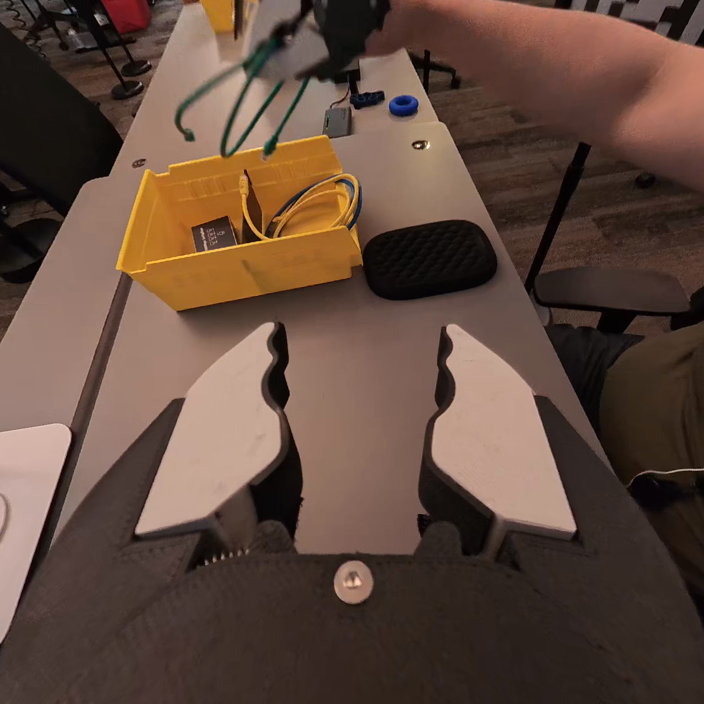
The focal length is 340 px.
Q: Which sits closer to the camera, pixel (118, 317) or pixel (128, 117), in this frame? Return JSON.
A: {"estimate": "pixel (118, 317)"}
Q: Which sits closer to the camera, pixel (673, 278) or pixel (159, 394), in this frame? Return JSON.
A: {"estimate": "pixel (159, 394)"}
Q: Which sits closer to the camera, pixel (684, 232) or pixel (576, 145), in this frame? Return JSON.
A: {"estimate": "pixel (684, 232)"}
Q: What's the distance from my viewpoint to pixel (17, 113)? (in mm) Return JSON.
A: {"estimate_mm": 770}
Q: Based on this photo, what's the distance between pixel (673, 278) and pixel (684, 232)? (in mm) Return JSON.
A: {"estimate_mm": 1170}
